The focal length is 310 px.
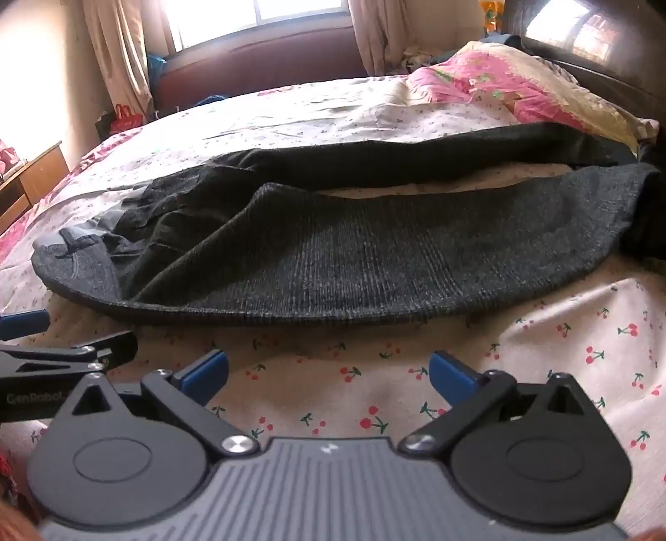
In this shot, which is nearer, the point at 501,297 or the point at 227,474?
the point at 227,474

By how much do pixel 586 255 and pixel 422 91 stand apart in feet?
2.079

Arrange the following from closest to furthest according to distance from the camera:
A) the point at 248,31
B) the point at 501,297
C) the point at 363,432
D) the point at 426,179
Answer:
the point at 363,432 < the point at 501,297 < the point at 426,179 < the point at 248,31

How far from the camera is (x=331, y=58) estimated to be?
67.45 inches

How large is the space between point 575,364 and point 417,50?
2123 millimetres

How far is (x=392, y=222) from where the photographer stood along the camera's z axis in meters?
0.281

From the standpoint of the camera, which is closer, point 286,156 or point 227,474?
point 227,474

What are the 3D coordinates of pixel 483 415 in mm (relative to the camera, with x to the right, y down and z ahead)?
(39, 34, 66)

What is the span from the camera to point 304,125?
1.975 feet

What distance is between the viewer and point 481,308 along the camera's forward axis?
19.3 cm

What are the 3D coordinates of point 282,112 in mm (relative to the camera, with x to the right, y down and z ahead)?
(-117, -424, 696)

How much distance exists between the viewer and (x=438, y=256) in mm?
244

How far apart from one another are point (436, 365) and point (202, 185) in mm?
310

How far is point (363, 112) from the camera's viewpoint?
0.589m

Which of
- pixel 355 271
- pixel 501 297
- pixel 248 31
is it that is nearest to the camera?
pixel 501 297

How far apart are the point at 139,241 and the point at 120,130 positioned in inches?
93.89

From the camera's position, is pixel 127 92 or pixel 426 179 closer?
pixel 426 179

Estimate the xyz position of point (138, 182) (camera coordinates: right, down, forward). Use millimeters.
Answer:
(-383, -198, 521)

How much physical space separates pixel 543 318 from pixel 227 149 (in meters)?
0.576

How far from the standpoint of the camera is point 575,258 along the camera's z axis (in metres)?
0.201

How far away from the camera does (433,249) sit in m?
0.251

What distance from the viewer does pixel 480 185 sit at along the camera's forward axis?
317mm

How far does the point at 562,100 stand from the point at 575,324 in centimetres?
56.4
